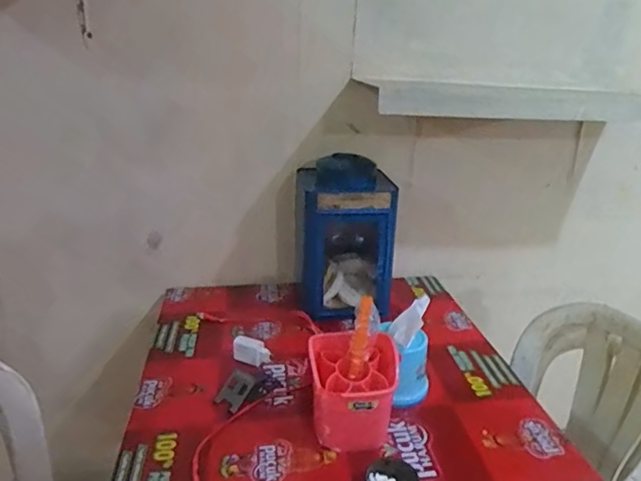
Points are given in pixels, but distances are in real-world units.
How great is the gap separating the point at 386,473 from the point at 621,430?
594mm

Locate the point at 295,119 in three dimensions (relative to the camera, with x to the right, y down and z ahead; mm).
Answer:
(-68, -348, 1479)

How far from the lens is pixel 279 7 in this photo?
1.375 m

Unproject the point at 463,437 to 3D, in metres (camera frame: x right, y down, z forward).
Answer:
(0.274, 0.376, 0.969)

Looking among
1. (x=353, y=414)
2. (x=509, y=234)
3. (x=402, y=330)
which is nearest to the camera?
(x=353, y=414)

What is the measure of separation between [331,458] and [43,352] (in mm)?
1092

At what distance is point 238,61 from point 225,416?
92.6cm

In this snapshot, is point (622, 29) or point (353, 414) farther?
point (622, 29)

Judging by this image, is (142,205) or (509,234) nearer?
(142,205)

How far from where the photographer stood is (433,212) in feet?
5.473

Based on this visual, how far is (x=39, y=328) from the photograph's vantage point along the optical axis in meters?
1.568

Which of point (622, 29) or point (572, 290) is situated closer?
point (622, 29)

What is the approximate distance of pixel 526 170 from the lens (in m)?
1.622

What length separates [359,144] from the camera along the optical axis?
1.508 metres

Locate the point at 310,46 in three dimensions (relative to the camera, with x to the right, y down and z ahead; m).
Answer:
(-0.025, -0.532, 1.410)

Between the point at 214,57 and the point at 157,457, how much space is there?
99.7 cm

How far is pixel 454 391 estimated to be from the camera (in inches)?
43.41

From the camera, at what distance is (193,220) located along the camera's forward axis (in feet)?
5.084

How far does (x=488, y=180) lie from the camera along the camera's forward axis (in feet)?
5.385

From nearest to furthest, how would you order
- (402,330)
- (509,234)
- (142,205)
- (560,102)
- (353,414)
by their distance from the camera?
(353,414)
(402,330)
(560,102)
(142,205)
(509,234)

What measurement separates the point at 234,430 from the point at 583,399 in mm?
810

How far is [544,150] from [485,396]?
0.874m

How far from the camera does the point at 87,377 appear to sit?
1656 millimetres
